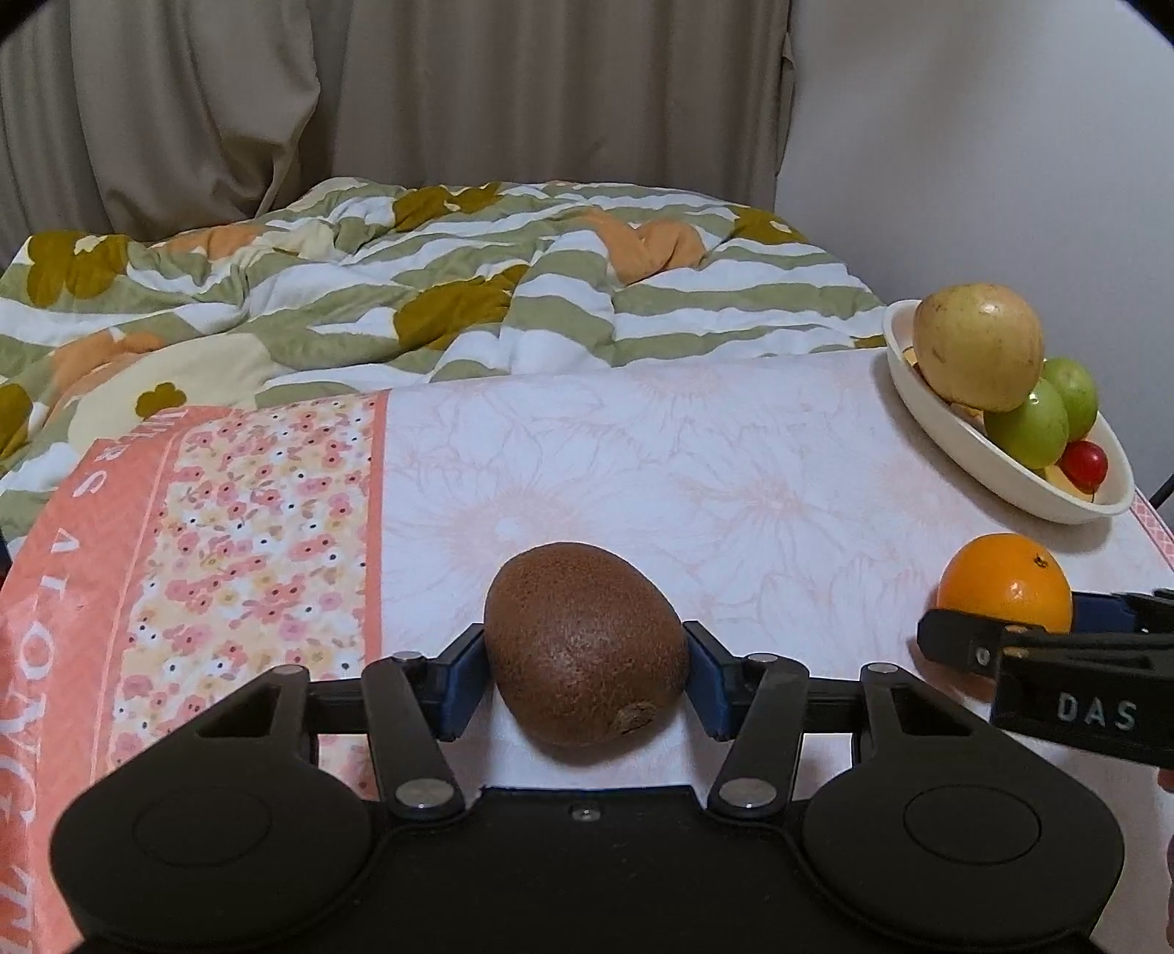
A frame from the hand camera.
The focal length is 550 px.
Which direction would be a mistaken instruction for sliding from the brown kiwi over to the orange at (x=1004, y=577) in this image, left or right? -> left
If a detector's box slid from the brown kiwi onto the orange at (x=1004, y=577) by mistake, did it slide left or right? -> right
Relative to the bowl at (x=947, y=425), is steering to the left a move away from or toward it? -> away from
